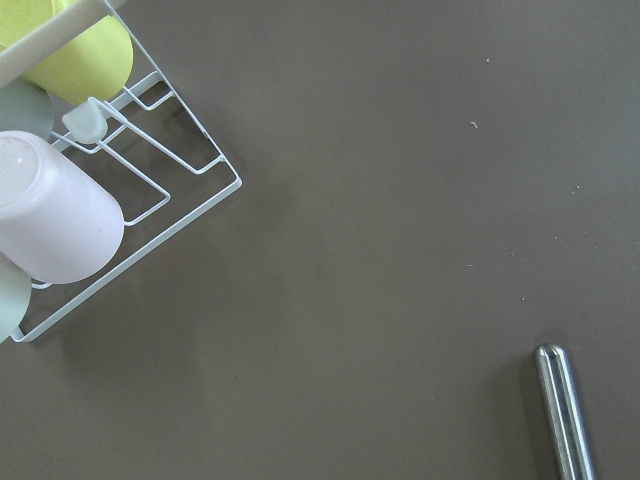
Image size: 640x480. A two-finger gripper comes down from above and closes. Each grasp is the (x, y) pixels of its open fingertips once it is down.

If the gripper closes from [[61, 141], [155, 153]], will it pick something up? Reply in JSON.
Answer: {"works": true}

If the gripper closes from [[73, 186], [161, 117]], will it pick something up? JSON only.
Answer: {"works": true}

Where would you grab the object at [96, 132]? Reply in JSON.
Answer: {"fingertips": [[55, 153], [159, 117]]}

